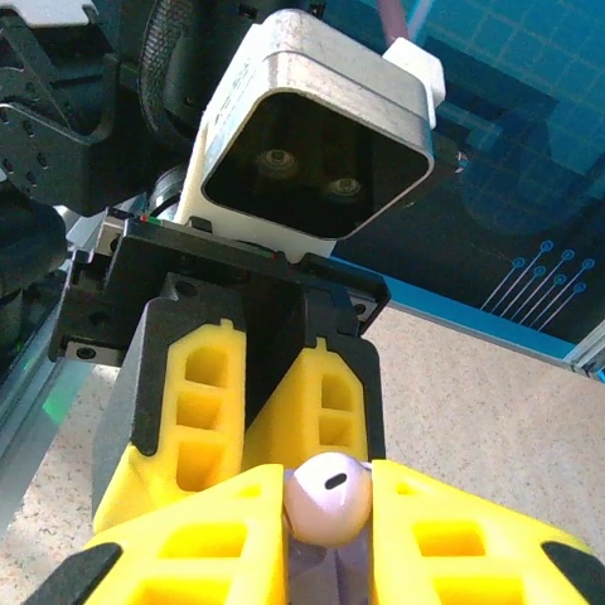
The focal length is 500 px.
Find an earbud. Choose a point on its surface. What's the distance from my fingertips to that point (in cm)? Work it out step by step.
Where the fingertips would meet: at (326, 490), depth: about 9.3 cm
Earbud: at (327, 492), depth: about 8.3 cm
Ahead = object depth - fingertip depth = 8.3 - 9.3 = -1.0 cm
Right of the fingertips: about 0.0 cm
Down from the fingertips: about -0.3 cm
Distance = sqrt(ahead^2 + right^2 + down^2) = sqrt((-1.0)^2 + 0.0^2 + (-0.3)^2) = 1.0 cm
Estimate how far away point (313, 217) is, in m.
0.124
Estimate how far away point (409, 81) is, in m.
0.107
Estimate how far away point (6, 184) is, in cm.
30.5
